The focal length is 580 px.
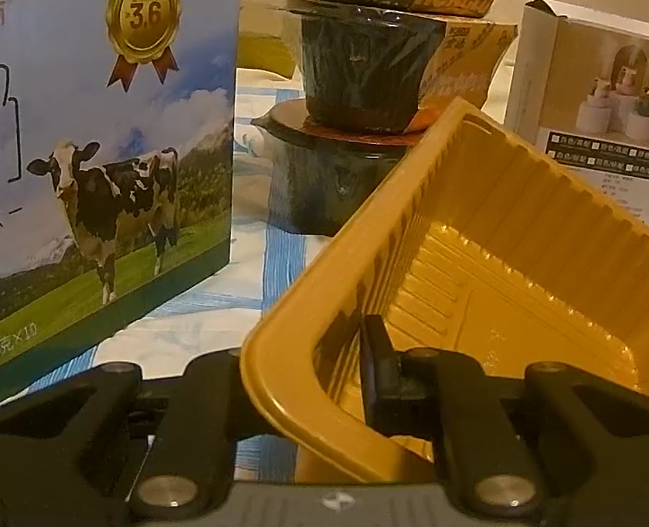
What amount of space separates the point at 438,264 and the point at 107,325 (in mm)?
176

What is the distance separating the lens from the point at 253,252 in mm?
385

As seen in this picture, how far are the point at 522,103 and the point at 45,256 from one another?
1.217ft

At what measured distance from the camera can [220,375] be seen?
0.10 meters

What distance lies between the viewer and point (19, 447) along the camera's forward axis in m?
0.07

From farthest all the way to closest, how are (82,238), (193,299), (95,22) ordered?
1. (193,299)
2. (82,238)
3. (95,22)

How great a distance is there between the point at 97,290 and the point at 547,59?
13.72 inches

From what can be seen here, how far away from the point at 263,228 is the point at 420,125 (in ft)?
0.44

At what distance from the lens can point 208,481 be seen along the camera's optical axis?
6.6cm

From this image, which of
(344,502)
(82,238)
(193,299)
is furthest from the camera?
(193,299)

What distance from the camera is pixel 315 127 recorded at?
0.39m

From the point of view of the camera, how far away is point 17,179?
211mm

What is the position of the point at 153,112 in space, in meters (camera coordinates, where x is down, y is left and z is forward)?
(-0.072, 0.084, 0.265)

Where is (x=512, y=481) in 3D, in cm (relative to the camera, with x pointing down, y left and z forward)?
(2.8, -2.3, 6.5)

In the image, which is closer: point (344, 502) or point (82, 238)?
point (344, 502)

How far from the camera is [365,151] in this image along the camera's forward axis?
368mm

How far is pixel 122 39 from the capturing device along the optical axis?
0.23m

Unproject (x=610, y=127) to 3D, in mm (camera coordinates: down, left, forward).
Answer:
(-101, -224, 402)

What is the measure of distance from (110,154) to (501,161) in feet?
0.69

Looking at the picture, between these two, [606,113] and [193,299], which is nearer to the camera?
[193,299]

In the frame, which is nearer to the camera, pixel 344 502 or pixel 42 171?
pixel 344 502

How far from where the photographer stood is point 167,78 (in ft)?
0.86

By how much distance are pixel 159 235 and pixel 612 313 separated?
0.892ft
